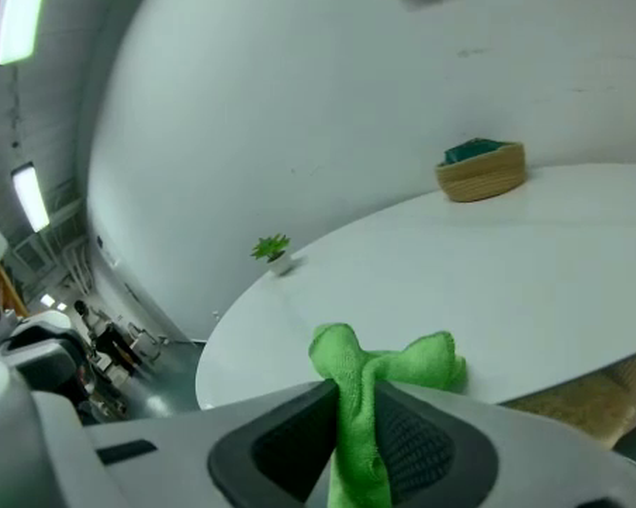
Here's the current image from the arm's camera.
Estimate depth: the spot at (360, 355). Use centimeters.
11.0 cm, roughly.
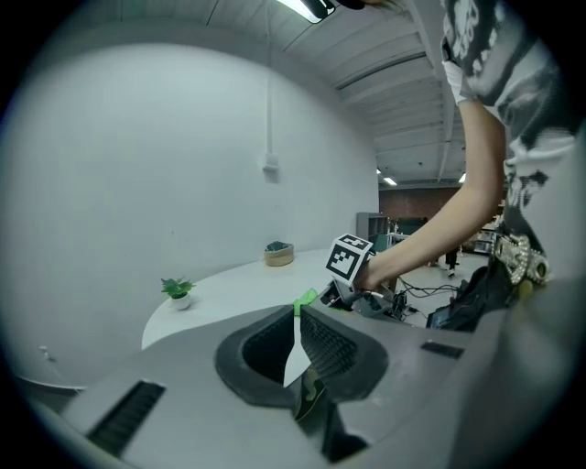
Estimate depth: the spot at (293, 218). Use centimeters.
93.7 cm, roughly.
